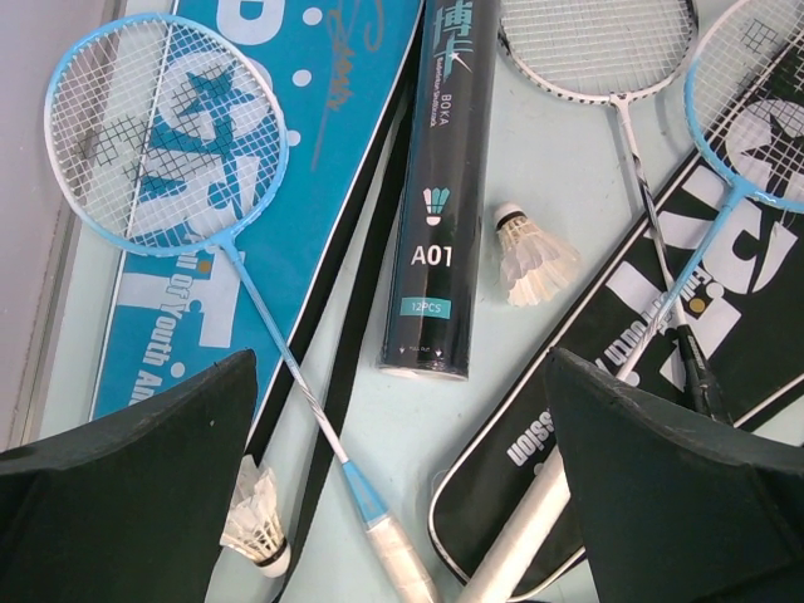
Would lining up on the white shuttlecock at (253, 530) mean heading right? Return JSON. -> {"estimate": false}
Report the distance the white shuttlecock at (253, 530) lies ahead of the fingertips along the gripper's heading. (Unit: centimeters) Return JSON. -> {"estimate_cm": 1}
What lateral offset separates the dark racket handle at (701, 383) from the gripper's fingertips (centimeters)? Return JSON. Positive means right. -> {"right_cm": 22}
